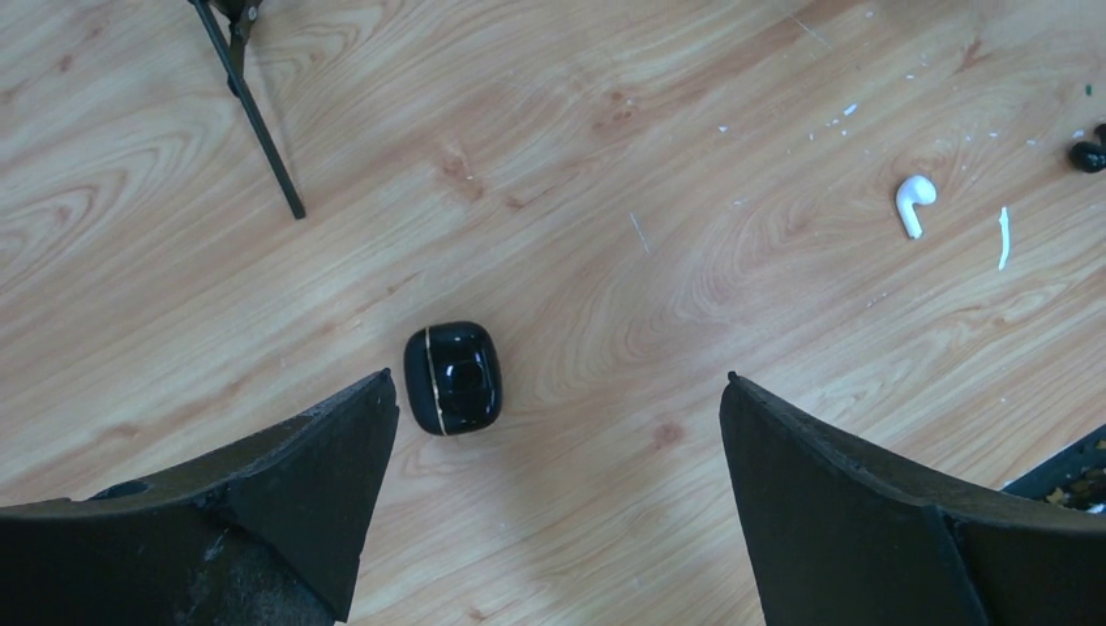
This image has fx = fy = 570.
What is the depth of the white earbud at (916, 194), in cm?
28.5
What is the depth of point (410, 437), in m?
0.285
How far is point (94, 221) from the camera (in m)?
0.285
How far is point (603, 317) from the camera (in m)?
0.291
